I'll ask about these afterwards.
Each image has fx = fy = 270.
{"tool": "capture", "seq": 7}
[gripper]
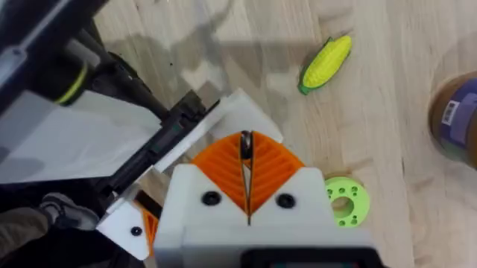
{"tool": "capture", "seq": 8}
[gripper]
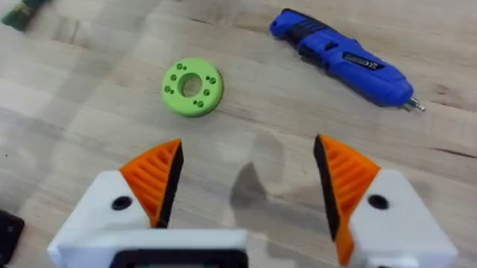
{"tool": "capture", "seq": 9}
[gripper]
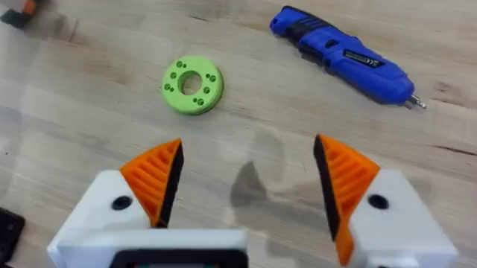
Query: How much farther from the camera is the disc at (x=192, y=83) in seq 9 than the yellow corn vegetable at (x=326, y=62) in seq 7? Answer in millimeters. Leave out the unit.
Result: 64
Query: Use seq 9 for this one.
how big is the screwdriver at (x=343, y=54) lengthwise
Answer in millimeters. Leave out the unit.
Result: 236
